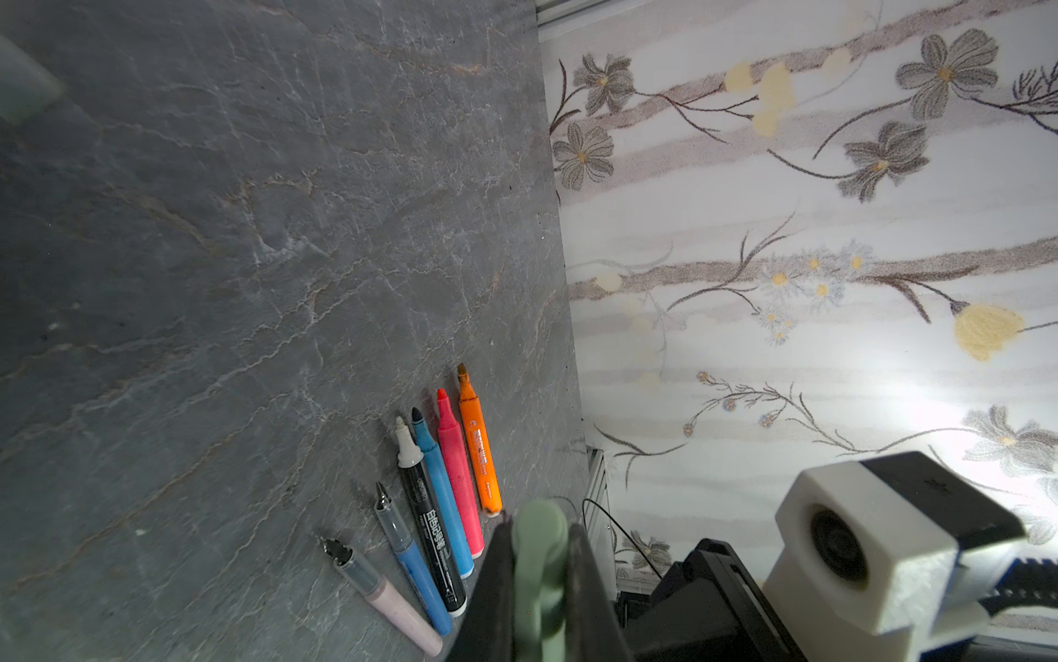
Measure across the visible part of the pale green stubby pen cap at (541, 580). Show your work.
Real span ≈ 1.0 cm
Edges: (513, 580), (565, 580)
Apparent span = 565 - 513 = 52 px
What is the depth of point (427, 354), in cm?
25.0
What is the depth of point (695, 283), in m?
0.617
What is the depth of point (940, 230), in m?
0.503
